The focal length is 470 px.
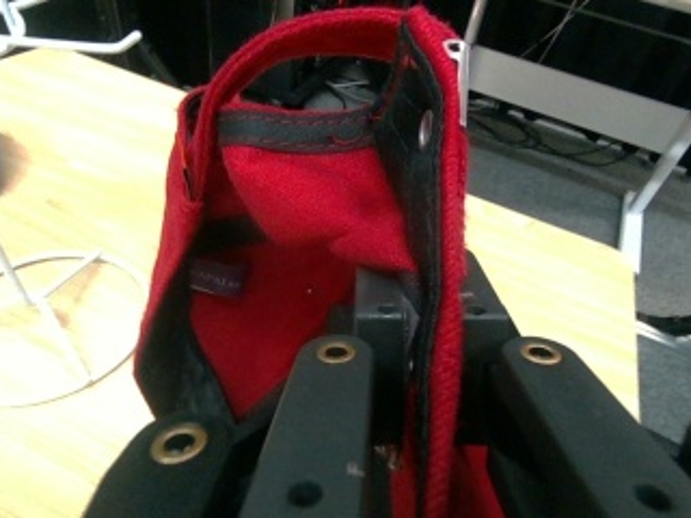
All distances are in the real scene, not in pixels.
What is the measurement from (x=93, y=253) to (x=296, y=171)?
0.334 meters

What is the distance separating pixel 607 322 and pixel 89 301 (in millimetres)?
435

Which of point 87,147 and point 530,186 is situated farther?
point 530,186

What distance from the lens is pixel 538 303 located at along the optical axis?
1.379ft

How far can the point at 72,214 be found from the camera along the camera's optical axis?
0.427 m

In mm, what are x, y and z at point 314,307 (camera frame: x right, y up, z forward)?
(-10, -15, 150)

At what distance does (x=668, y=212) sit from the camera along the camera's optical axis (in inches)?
66.84

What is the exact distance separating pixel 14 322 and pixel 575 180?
6.087ft

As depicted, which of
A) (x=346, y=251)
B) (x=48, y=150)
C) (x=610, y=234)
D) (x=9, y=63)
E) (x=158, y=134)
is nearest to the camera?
(x=346, y=251)

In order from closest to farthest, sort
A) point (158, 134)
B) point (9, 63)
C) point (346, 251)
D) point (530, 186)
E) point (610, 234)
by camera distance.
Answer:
point (346, 251) < point (158, 134) < point (9, 63) < point (610, 234) < point (530, 186)

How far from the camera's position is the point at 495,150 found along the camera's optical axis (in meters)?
1.866

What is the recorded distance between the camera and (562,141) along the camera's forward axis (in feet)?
6.459

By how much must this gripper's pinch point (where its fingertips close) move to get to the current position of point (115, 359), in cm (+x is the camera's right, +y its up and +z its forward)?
(-17.0, -6.2, 21.3)

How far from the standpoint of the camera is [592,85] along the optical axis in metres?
1.470

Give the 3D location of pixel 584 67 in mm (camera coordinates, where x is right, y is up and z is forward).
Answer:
(946, 757, 1811)

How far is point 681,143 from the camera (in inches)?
55.41

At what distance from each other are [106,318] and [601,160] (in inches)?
79.82

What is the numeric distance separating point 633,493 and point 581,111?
175.2 cm

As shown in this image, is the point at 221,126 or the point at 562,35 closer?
the point at 221,126

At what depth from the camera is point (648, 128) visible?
58.03 inches

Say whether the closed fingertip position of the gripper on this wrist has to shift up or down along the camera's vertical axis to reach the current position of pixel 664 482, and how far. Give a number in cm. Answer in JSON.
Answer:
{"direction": "down", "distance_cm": 1.7}

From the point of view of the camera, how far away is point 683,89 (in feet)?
5.512

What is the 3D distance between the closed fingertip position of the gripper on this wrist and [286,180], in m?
0.037

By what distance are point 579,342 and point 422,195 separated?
36.7 cm

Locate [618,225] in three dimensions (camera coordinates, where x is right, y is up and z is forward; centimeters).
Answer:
(95.3, 11.7, 159.2)

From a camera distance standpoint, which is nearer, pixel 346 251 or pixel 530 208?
pixel 346 251

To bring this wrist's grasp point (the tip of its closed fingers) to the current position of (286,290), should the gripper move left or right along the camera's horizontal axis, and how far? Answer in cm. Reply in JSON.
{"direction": "left", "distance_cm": 3.3}
